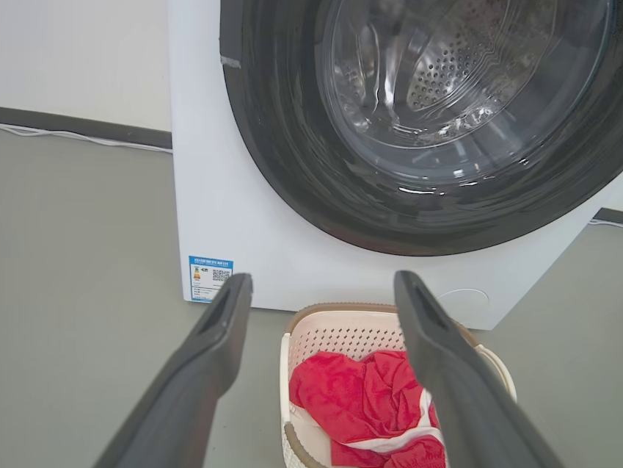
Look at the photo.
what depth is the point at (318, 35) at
roughly 0.366 metres
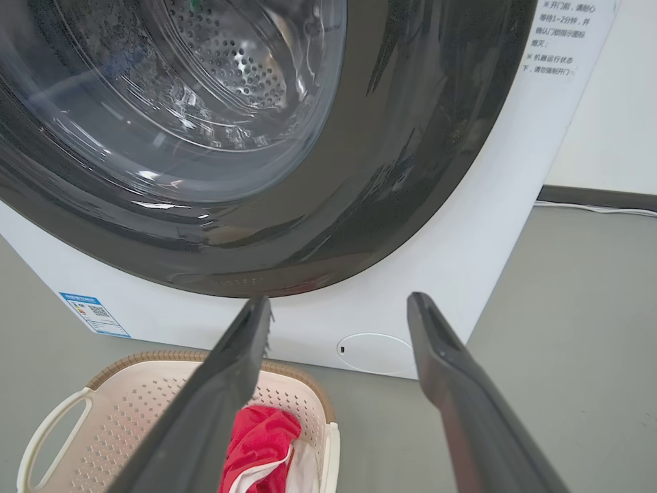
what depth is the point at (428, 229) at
roughly 0.290 metres
